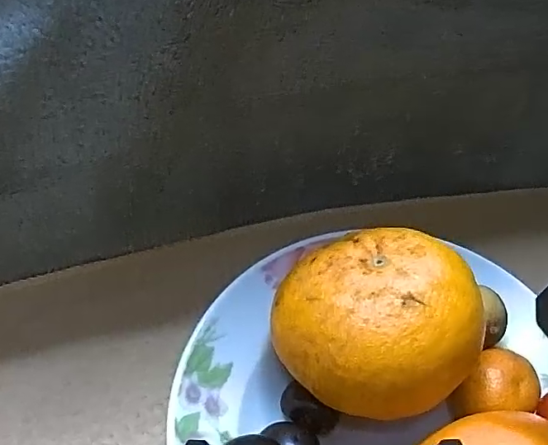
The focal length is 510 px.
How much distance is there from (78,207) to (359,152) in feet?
0.371

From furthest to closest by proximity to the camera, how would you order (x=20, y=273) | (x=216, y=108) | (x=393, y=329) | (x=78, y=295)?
(x=78, y=295) → (x=20, y=273) → (x=216, y=108) → (x=393, y=329)

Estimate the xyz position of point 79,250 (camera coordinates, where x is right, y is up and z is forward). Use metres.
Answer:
(-0.075, -0.008, 0.185)

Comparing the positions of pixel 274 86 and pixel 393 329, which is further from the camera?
pixel 274 86

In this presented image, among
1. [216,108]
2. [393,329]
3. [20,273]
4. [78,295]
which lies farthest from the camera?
[78,295]

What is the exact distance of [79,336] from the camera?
0.195m

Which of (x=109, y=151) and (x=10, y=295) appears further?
(x=10, y=295)

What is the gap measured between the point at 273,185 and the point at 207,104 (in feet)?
0.186

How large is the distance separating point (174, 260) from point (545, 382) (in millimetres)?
170

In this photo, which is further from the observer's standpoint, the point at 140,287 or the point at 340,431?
the point at 140,287

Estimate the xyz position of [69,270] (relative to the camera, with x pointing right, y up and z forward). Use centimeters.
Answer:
(-9.1, -1.8, 21.0)

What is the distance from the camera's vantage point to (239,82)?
158 mm

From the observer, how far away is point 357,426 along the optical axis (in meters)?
0.182

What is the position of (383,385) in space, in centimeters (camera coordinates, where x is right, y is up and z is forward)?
(3.2, -4.7, 13.9)

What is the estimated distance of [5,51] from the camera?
0.392 ft

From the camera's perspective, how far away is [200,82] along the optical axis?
15.1 cm

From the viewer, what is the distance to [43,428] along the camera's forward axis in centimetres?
17.1

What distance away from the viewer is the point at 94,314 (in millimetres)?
202

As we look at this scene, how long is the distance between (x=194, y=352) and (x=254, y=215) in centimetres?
6.9

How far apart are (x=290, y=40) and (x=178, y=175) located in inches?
2.39

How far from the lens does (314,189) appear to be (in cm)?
21.8

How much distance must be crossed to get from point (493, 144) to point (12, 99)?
208 millimetres

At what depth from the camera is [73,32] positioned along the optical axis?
12.3cm
